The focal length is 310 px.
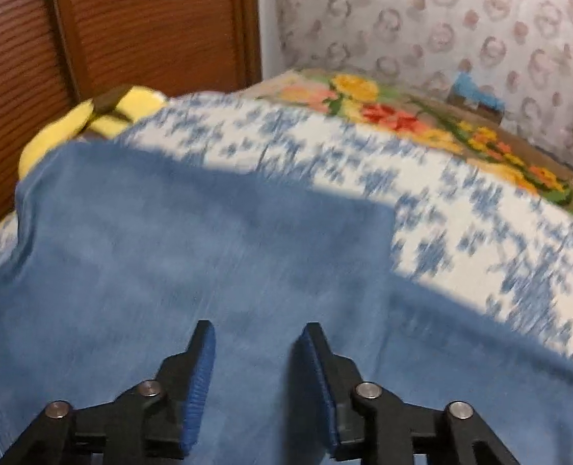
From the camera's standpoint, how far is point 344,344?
0.12m

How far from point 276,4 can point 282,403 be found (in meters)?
2.27

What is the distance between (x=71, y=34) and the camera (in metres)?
0.51

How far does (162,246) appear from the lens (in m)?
0.16

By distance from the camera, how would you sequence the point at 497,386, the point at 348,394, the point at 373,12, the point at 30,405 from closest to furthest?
the point at 348,394, the point at 30,405, the point at 497,386, the point at 373,12

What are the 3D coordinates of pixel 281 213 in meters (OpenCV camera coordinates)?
(-0.002, -0.010, 0.159)

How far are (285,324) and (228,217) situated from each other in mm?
65

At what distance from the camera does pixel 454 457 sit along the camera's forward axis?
0.05 meters

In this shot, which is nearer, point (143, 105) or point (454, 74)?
point (143, 105)

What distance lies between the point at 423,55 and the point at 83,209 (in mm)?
1946

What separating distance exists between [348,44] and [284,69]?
20.98 inches

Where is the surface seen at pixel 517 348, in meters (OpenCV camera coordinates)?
(0.139, 0.065, 0.140)

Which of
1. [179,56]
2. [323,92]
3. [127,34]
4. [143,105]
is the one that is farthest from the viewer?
[323,92]

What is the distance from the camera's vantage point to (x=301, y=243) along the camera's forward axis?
0.501 ft

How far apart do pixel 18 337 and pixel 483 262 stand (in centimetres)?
30.9

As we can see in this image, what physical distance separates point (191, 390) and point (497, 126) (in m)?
1.41

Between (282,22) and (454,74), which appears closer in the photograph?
(454,74)

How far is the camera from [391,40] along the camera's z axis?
1557 millimetres

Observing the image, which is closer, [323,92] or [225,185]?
[225,185]

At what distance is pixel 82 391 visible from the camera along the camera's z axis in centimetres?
11.3

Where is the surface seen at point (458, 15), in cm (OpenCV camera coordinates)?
(99.1, -121.7, 124.4)

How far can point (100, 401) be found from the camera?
0.11m

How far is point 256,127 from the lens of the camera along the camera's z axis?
32.2cm
